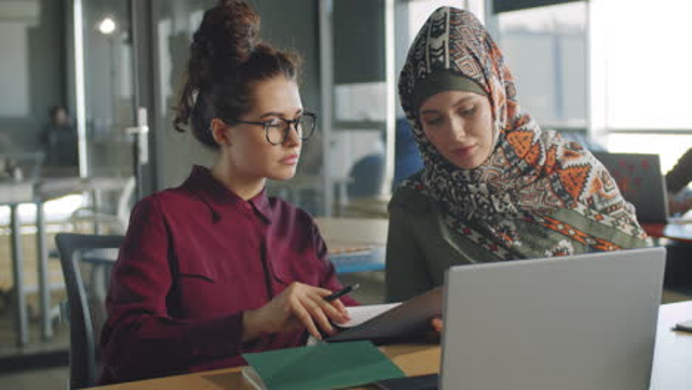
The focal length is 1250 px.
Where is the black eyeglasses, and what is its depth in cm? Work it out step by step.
Pixel: (284, 127)
Edge pixels: (235, 121), (315, 124)
Size in the image = sqrt((315 - 235)**2 + (124 - 121)**2) = 80 px
Actual size ~ 16.0 cm
Distance = focal length * actual size / size in the image = 1250 * 16.0 / 80 = 250.0 cm
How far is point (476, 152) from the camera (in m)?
2.755
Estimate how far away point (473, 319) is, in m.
1.759
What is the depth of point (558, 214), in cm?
280.0
